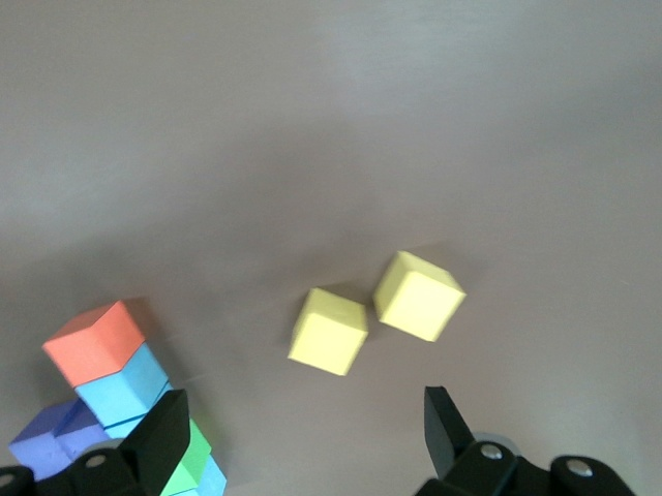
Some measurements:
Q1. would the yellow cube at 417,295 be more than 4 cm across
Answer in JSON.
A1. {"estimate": true}

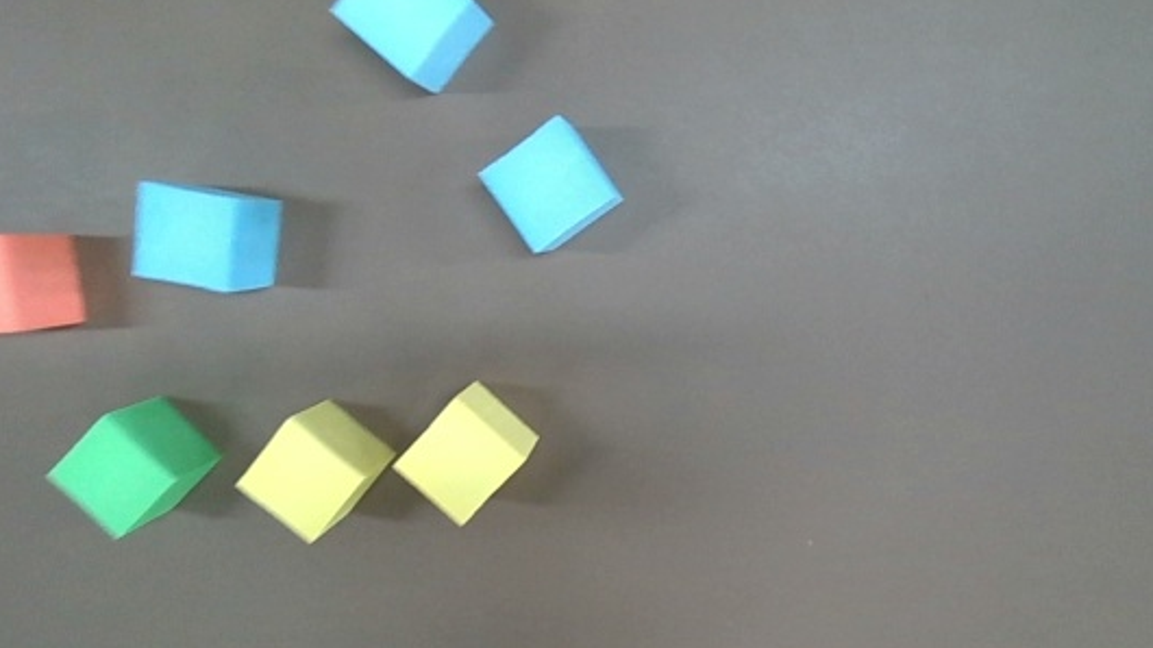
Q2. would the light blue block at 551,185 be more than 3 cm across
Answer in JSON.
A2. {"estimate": true}

